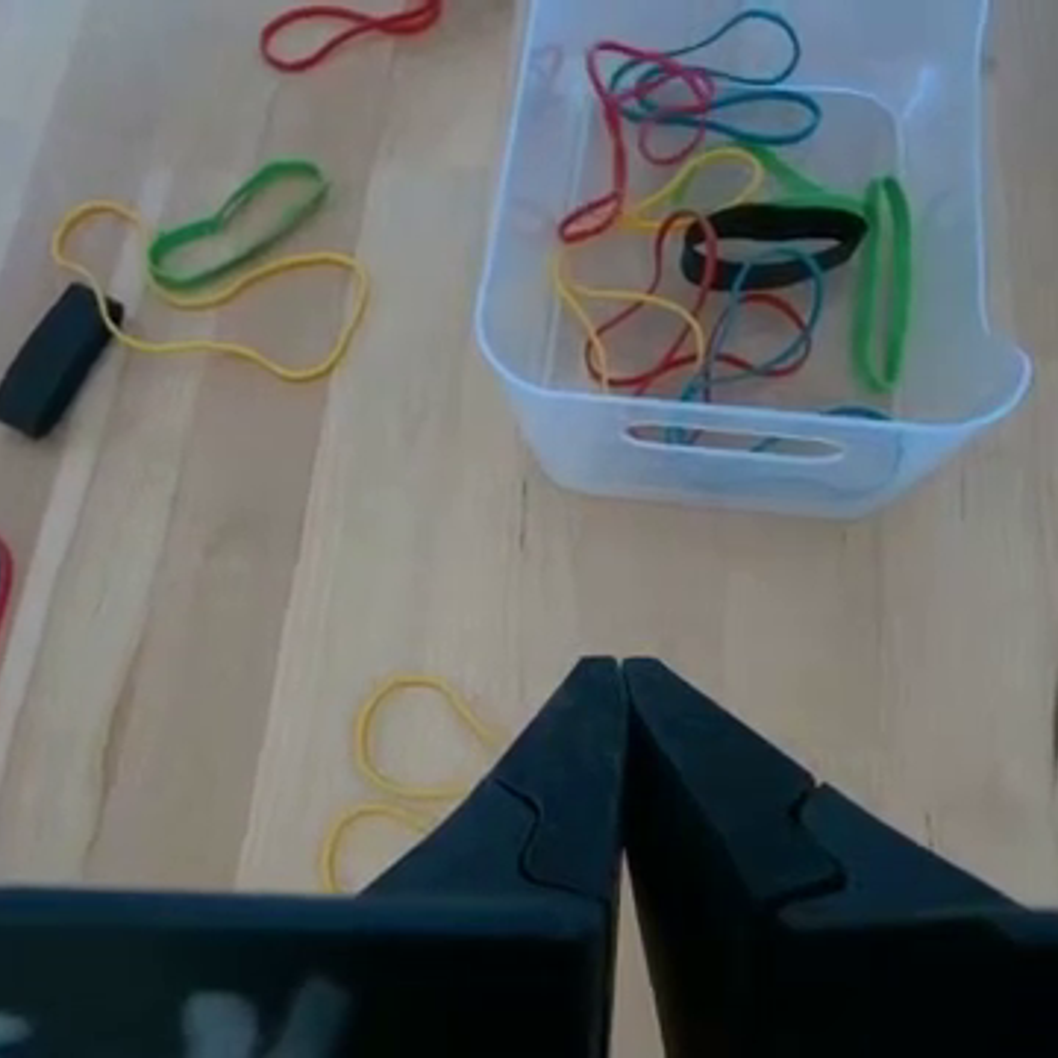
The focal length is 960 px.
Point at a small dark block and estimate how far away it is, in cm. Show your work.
Position in the image: (39, 386)
Endpoints: (14, 427), (93, 300)
Size in the image = √((93 − 14)² + (427 − 300)²) = 150 px
True size ≈ 5.4 cm
Depth = focal length × true size / size in the image = 960 × 5.4 / 150 = 34.6 cm
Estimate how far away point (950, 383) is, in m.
0.316
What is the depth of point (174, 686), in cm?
30.6
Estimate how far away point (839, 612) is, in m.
0.295
